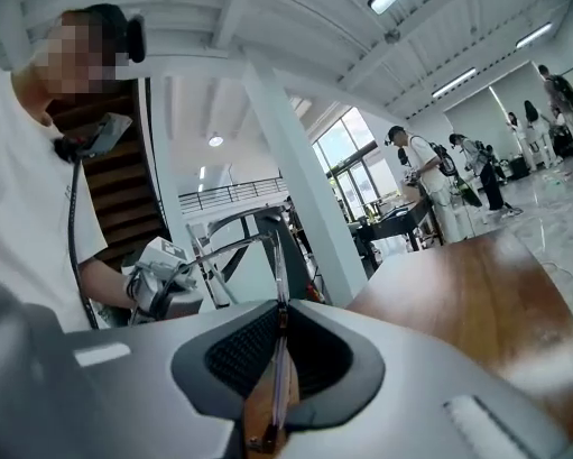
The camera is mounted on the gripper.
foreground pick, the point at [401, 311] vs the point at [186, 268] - the point at [186, 268]
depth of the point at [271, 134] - 122 cm
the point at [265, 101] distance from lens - 115 cm
